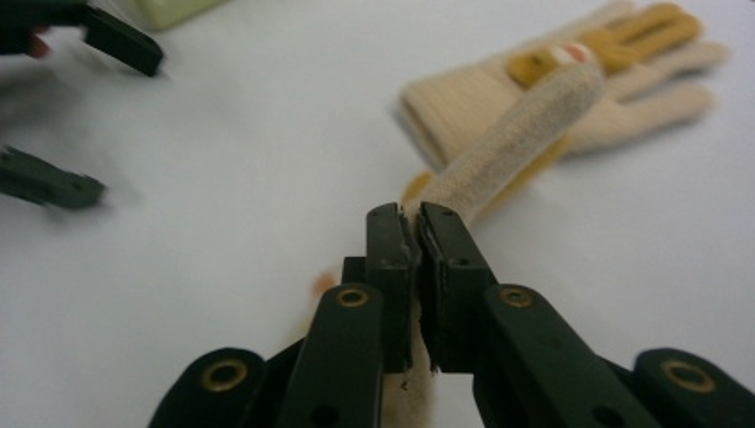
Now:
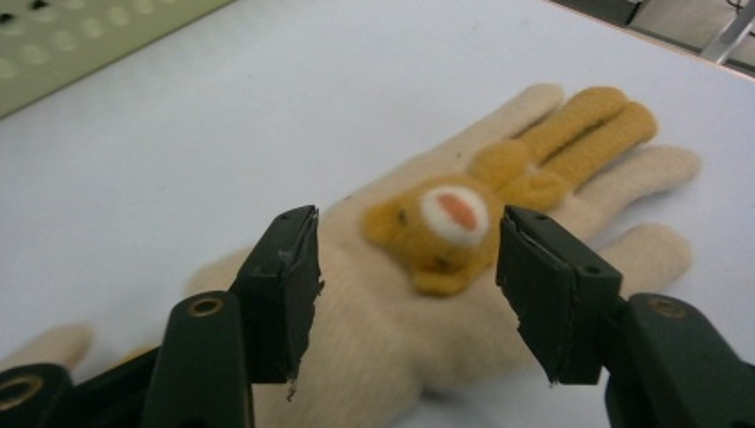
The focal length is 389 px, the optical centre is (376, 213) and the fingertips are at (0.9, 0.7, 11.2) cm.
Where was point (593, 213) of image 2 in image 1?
[654, 72]
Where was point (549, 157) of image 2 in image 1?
[627, 41]
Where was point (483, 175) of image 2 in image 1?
[586, 45]
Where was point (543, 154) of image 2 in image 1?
[623, 39]
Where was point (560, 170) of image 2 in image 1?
[634, 48]
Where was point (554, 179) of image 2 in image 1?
[631, 51]
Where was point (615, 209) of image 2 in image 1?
[670, 74]
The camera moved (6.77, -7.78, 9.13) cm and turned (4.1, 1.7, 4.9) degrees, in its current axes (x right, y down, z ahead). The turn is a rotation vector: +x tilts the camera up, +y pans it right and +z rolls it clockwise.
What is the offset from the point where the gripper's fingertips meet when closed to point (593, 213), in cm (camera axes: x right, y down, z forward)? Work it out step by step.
Match in image 1: (654, 72)
Lens distortion: small
Corrected for the turn = (654, 72) rotated by (-4.1, -1.7, -4.9) degrees = (619, 84)
Parallax in y = 84 - 213 = -129 px
Pixels from centre = 84 - 213 = -129 px
Depth = (focal length * move down - pixels from centre * move ahead) / parallax = (389 * (-7.78) - (-129) * 9.13) / (-129) = (-3026.42 - (-1177.77)) / (-129) = -1848.65 / (-129) = 14.3 cm
Right of the camera = (x - centre x) * depth / focal length = (593 - 376) * 14.3 / 389 = 8.0 cm
Down from the camera = (y - centre y) * depth / focal length = (213 - 213) * 14.3 / 389 = 0.0 cm
Offset = (right, down, depth) - fingertips = (8.0, 0.0, 14.3) - (0.9, 0.7, 11.2) = (7.1, -0.7, 3.1) cm
Between the fingers? no
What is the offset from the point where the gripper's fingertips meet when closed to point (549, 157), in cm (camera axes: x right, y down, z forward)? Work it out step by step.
Match in image 1: (627, 41)
Lens distortion: small
Corrected for the turn = (627, 41) rotated by (-4.1, -1.7, -4.9) degrees = (590, 57)
Parallax in y = 57 - 157 = -100 px
Pixels from centre = 57 - 213 = -156 px
Depth = (focal length * move down - pixels from centre * move ahead) / parallax = (389 * (-7.78) - (-156) * 9.13) / (-100) = (-3026.42 - (-1424.28)) / (-100) = -1602.14 / (-100) = 16.0 cm
Right of the camera = (x - centre x) * depth / focal length = (549 - 376) * 16.0 / 389 = 7.1 cm
Down from the camera = (y - centre y) * depth / focal length = (157 - 213) * 16.0 / 389 = -2.3 cm
Offset = (right, down, depth) - fingertips = (7.1, -2.3, 16.0) - (0.9, 0.7, 11.2) = (6.2, -3.0, 4.8) cm
Between the fingers? no
